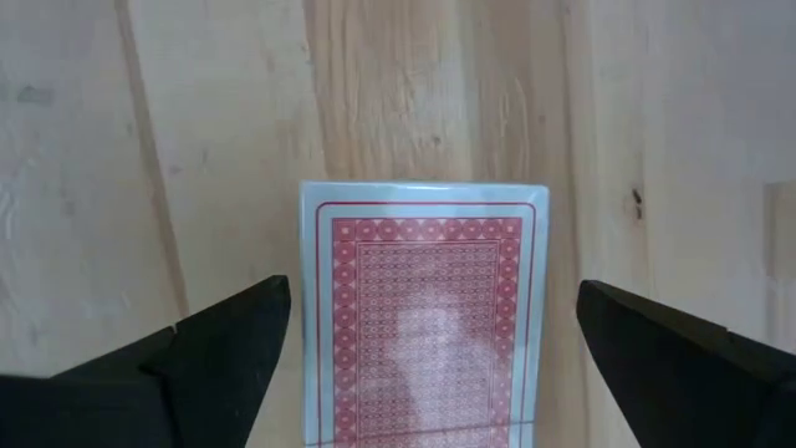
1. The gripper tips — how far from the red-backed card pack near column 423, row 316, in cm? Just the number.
0.7
